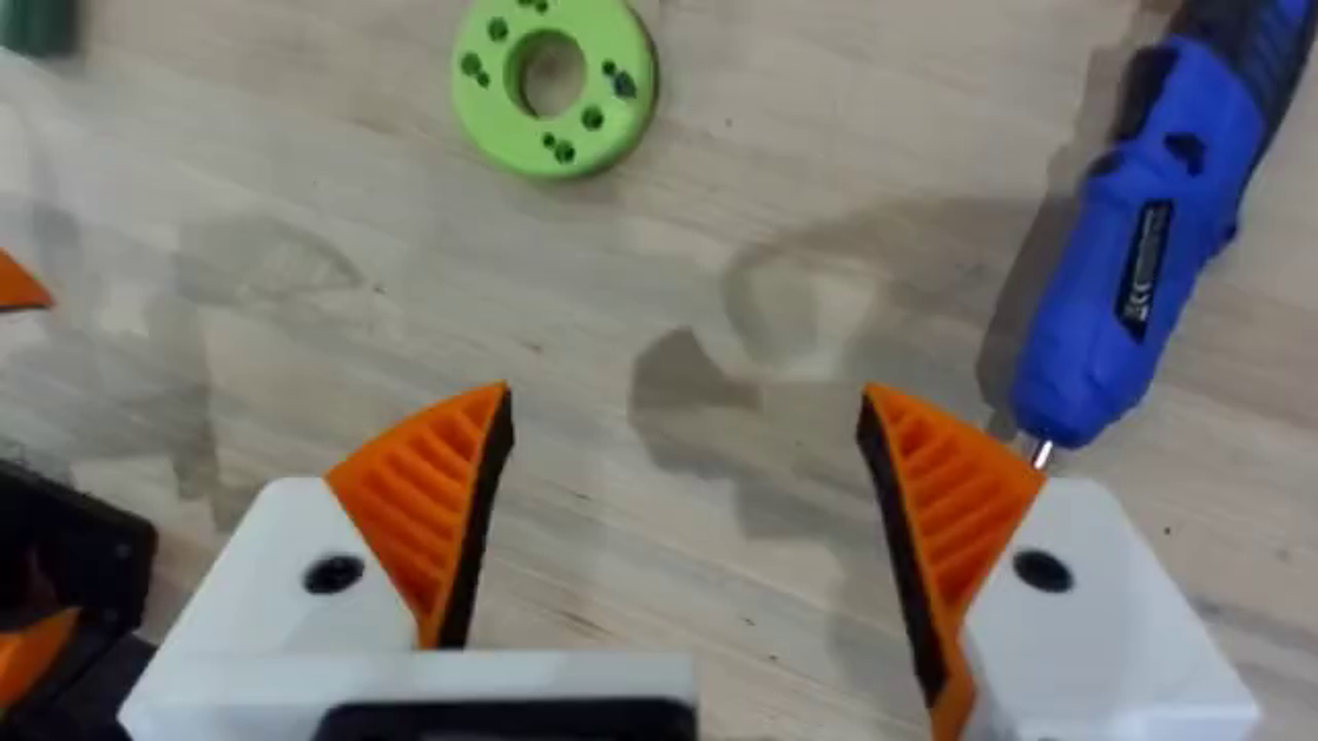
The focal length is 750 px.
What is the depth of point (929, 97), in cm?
31.7
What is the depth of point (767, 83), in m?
0.328
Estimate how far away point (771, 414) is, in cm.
34.8
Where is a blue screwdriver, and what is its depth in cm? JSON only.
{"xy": [1216, 81], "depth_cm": 26.5}
